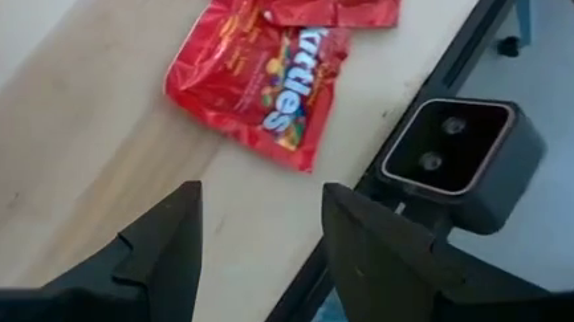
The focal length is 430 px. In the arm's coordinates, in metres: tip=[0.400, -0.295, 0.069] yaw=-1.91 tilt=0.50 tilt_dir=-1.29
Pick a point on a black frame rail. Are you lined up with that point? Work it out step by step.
Black frame rail: at (434, 82)
Where the gripper would land: (184, 164)
Gap right in the picture ~ 0.124 m
Gap up in the picture ~ 0.032 m
Picture right, in the arm's axes = (cos(yaw), sin(yaw)) = (cos(-1.91), sin(-1.91)) = (-0.333, -0.943)
Picture up, in the arm's axes = (-sin(yaw), cos(yaw)) = (0.943, -0.333)
Move = gap right * picture right + gap up * picture up = 0.124 * (-0.333, -0.943) + 0.032 * (0.943, -0.333) = (-0.011, -0.128) m
New position = tip + move = (0.400, -0.295) + (-0.011, -0.128) = (0.389, -0.423) m
Distance to move = sqrt((-0.011)**2 + (-0.128)**2) = 0.128 m
Lined up (within 0.02 m)? 0.128 >= 0.02, so no
